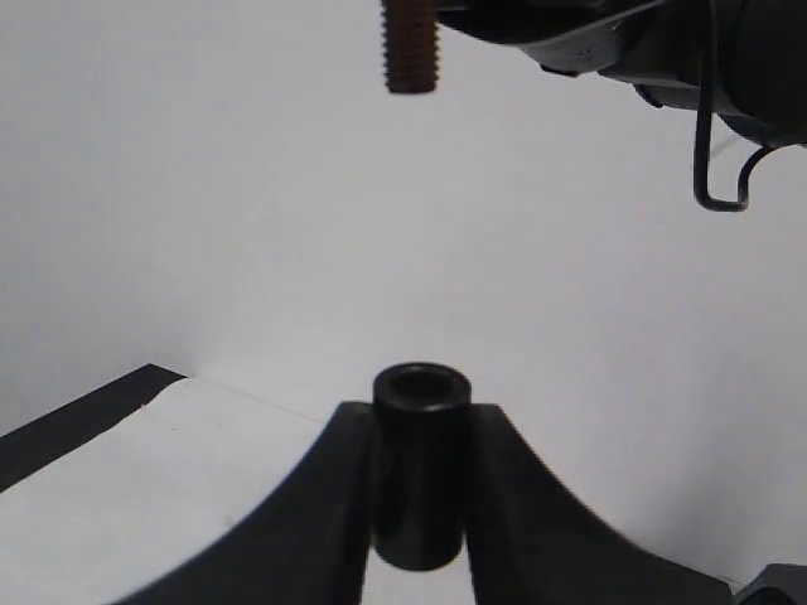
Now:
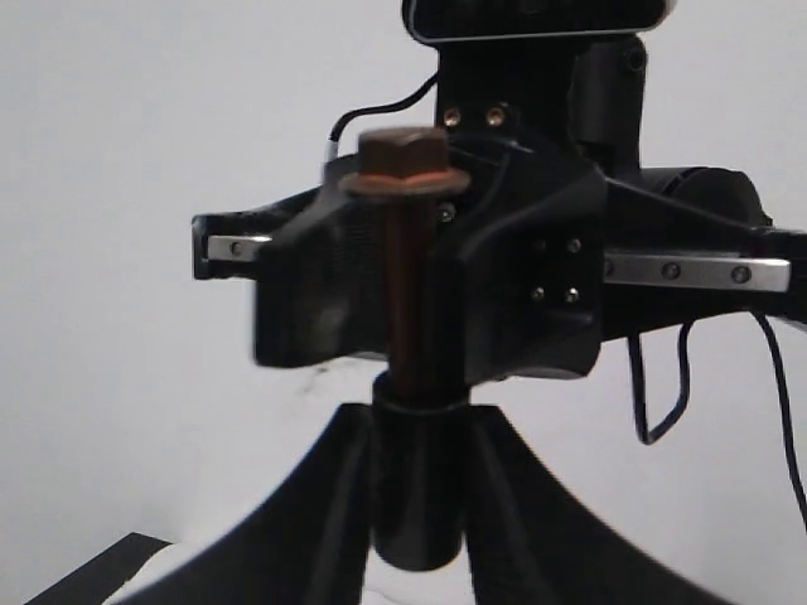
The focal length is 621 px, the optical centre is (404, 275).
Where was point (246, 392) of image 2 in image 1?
[268, 238]
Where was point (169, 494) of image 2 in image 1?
[187, 331]
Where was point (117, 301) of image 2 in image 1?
[139, 129]
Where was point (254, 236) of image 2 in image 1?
moved
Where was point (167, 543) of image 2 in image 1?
[181, 376]
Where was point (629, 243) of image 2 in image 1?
moved
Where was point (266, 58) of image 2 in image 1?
out of view
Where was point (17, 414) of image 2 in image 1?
[37, 237]
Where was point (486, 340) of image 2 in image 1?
moved
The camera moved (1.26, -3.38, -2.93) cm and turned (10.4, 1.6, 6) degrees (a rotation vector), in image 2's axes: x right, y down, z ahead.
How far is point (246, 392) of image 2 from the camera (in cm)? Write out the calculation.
Match in image 1: (268, 238)
Lens distortion: small
Without the rotation = (268, 238) rotated by (-10.4, -1.6, -6) degrees = (251, 367)
Parallax in y = 367 - 392 = -25 px
Pixels from centre = 367 - 275 = 92 px
Depth = (focal length * move down - pixels from centre * move ahead) / parallax = (621 * (-3.38) - 92 * (-2.93)) / (-25) = (-2098.98 - (-269.56)) / (-25) = -1829.42 / (-25) = 73.2 cm
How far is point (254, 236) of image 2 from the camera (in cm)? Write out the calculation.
Match in image 1: it moved, so can't triangulate
Estimated depth ≈ 18.4 cm
